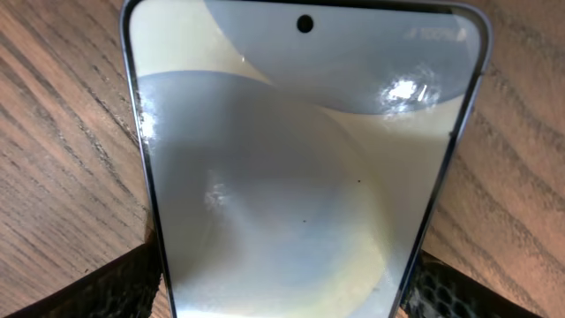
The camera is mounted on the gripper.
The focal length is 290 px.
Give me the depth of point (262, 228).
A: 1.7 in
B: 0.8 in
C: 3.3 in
C
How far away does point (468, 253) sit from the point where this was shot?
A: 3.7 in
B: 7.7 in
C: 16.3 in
A
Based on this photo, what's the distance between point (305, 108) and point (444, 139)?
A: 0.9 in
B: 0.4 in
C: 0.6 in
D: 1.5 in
D
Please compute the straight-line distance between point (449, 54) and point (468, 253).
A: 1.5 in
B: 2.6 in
B
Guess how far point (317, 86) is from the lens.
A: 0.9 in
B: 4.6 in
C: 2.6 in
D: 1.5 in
C
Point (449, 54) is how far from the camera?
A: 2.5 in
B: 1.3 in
A
